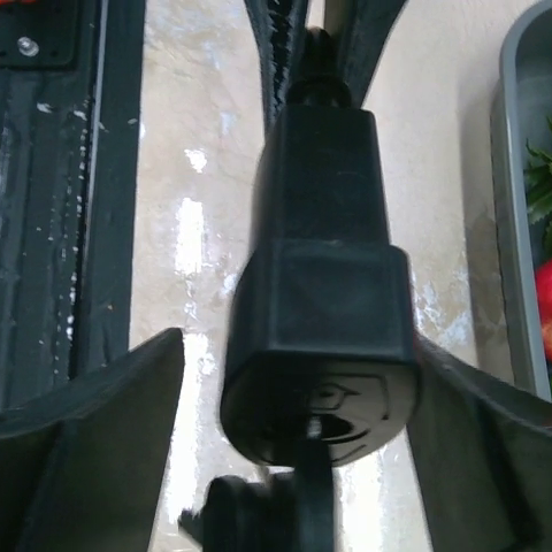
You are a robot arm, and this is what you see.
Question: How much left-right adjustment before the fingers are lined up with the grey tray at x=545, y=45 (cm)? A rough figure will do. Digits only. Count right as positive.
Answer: 19

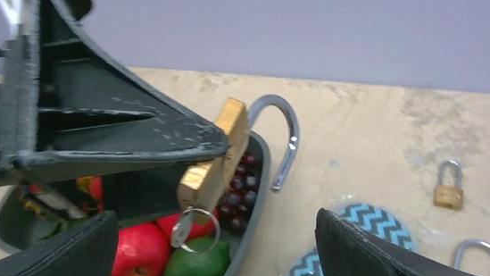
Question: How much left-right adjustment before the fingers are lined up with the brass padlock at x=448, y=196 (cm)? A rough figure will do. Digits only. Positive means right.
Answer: 28

